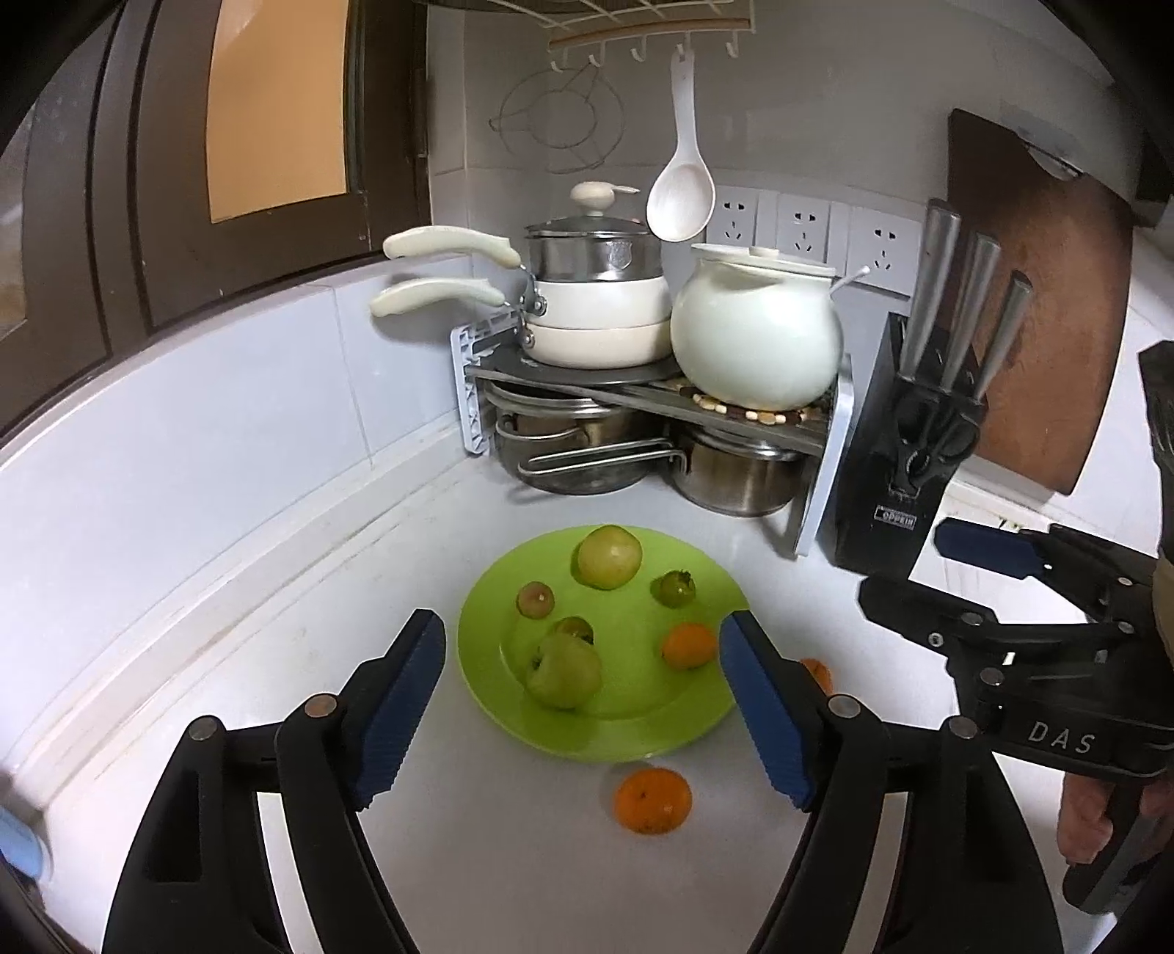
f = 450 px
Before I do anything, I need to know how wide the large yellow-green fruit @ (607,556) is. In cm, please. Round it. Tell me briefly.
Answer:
Somewhere near 5 centimetres.
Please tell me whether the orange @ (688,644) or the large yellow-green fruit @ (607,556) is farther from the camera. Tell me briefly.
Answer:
the large yellow-green fruit
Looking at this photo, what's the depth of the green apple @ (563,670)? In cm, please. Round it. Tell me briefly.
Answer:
26 centimetres, roughly.
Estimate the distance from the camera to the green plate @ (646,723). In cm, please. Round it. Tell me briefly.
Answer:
Roughly 26 centimetres from the viewpoint.
